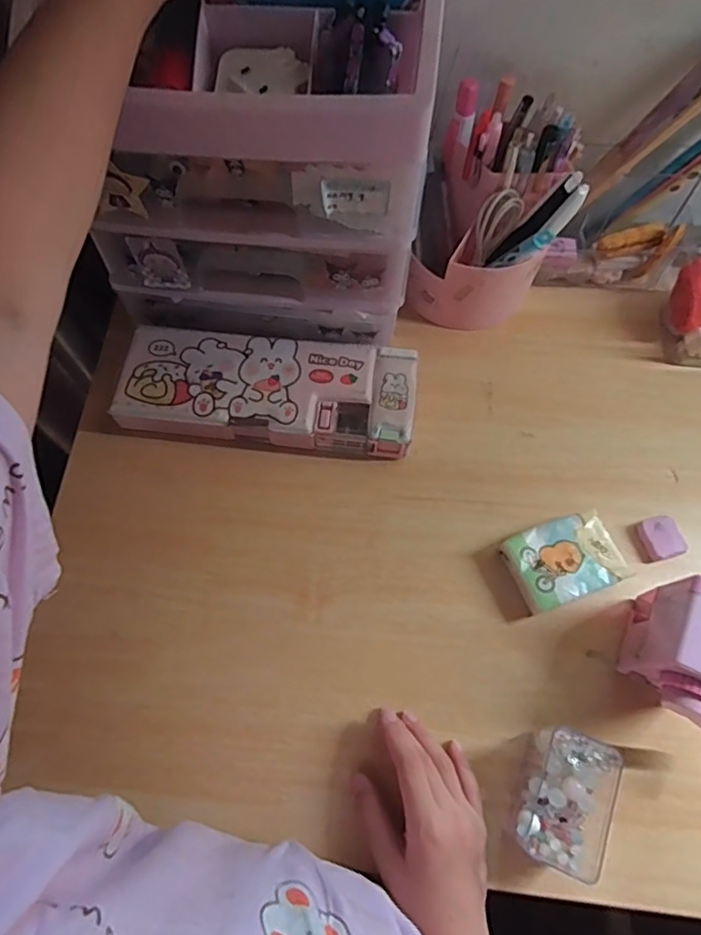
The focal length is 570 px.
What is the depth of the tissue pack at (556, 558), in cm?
40.7
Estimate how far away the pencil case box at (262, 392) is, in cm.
46.5
